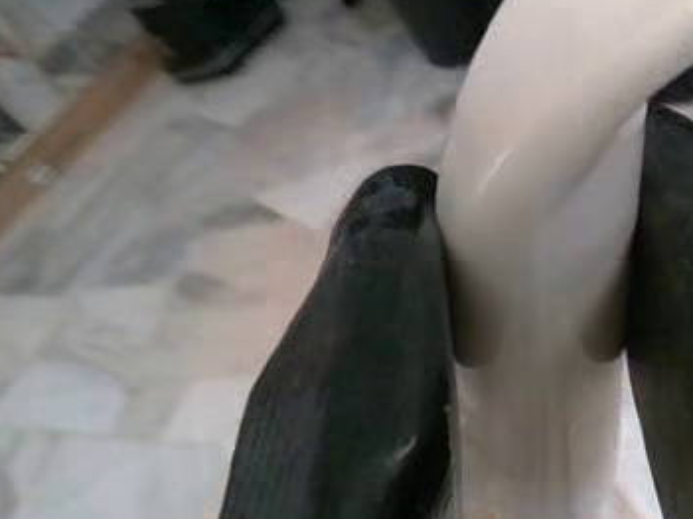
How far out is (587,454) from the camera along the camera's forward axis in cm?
10.4

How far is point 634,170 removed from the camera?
67mm

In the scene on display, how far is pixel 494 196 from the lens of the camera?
70 mm

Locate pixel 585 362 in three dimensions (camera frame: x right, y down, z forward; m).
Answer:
(0.026, 0.011, 0.084)

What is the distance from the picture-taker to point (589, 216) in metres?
0.068

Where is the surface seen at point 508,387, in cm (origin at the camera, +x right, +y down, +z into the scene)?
(1.8, 1.4, 8.9)

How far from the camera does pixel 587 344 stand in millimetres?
81

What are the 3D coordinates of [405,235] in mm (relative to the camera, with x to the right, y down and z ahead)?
(6, -2, 77)

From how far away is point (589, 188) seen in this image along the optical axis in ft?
0.216

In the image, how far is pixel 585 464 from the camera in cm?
10.5

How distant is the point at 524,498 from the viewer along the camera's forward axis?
4.30 inches

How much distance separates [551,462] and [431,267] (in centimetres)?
4.3

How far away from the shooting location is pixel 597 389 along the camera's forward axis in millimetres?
91
